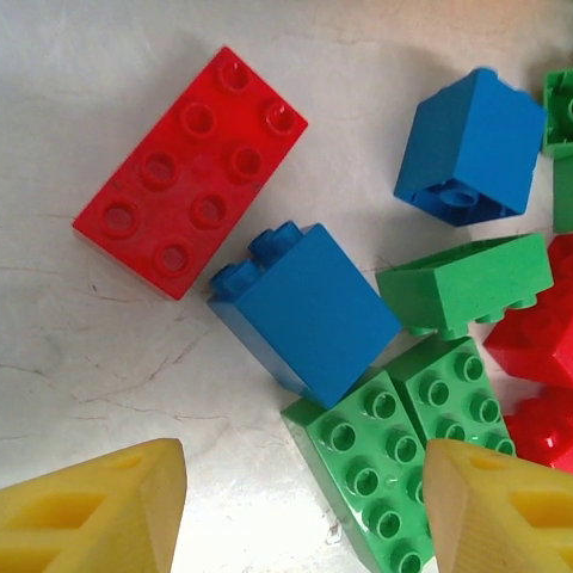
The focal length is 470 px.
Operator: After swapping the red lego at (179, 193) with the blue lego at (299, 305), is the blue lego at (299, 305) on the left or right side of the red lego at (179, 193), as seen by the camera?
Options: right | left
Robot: left
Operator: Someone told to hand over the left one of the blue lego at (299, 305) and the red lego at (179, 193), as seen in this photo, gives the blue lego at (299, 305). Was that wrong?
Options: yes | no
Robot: yes
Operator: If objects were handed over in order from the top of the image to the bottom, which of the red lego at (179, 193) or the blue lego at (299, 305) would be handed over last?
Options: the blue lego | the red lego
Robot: the blue lego
